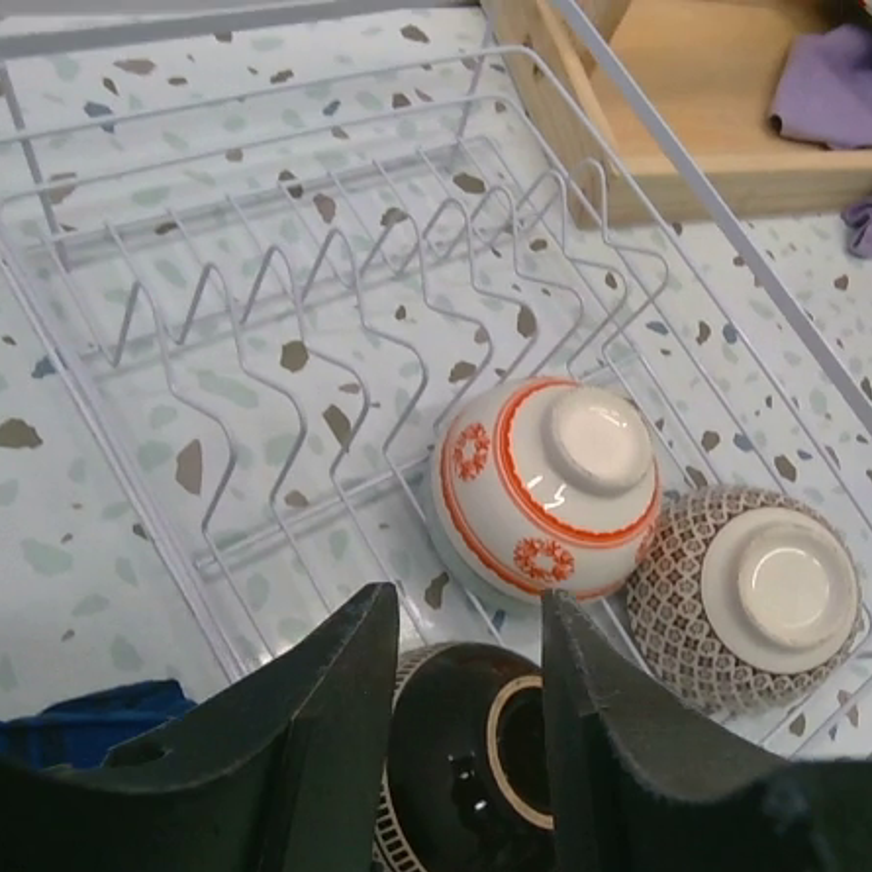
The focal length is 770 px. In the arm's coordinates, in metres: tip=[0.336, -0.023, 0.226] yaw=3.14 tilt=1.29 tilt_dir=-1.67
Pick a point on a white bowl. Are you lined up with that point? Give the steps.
White bowl: at (543, 479)
Where the gripper would land if lowered vertically: (332, 728)
Gap right in the picture ≈ 0.067 m
Gap up in the picture ≈ 0.092 m
Picture right, in the arm's axes = (cos(yaw), sin(yaw)) = (cos(3.14), sin(3.14)) = (-1.000, 0.002)
Picture up, in the arm's axes = (-sin(yaw), cos(yaw)) = (-0.002, -1.000)
Move = gap right × picture right + gap up × picture up = 0.067 × (-1.000, 0.002) + 0.092 × (-0.002, -1.000) = (-0.067, -0.092) m
Goal = tip + move = (0.336, -0.023) + (-0.067, -0.092) = (0.269, -0.115) m
Distance to move = √((-0.067)² + (-0.092)²) = 0.114 m
Lined up (within 0.02 m)? 0.114 ≥ 0.02, so no
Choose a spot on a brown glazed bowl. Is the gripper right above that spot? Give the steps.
Brown glazed bowl: at (465, 867)
Where the gripper would land if lowered vertically: (332, 728)
Gap right in the picture ≈ 0.038 m
Gap up in the picture ≈ -0.052 m
Picture right, in the arm's axes = (cos(yaw), sin(yaw)) = (cos(3.14), sin(3.14)) = (-1.000, 0.002)
Picture up, in the arm's axes = (-sin(yaw), cos(yaw)) = (-0.002, -1.000)
Move = gap right × picture right + gap up × picture up = 0.038 × (-1.000, 0.002) + (-0.052) × (-0.002, -1.000) = (-0.038, 0.052) m
Goal = tip + move = (0.336, -0.023) + (-0.038, 0.052) = (0.298, 0.029) m
Distance to move = √((-0.038)² + 0.052²) = 0.064 m
Lined up (within 0.02 m)? 0.064 ≥ 0.02, so no
